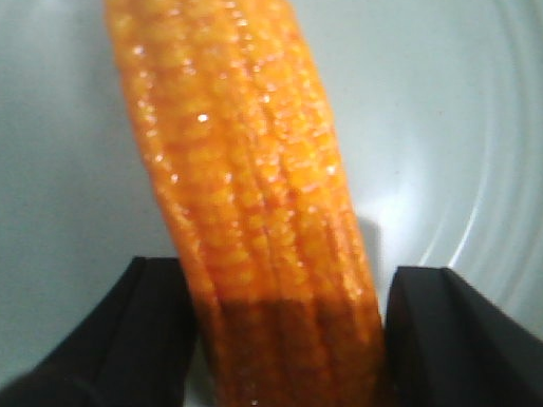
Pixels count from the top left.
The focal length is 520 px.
Estimate how far from the lens pixel <210, 195> is.
1: 28 mm
2: 51 mm
3: 93 mm
3

Compute the depth of pixel <207, 304> in camera coordinates.
1: 45 mm
2: 21 mm
3: 10 mm
4: 98 mm
4

Give me the difference in range between pixel <497, 198> and pixel <203, 128>, the first being farther.
1: 97 mm
2: 31 mm
3: 45 mm
4: 66 mm
3

i need the depth for pixel <430, 18>
1: 129 mm
2: 66 mm
3: 17 mm
4: 34 mm
1

depth of pixel <176, 231>
1: 96 mm
2: 404 mm
3: 47 mm
4: 197 mm
1

How far back from the lens is pixel <518, 359>?
1: 43 mm
2: 75 mm
3: 133 mm
2

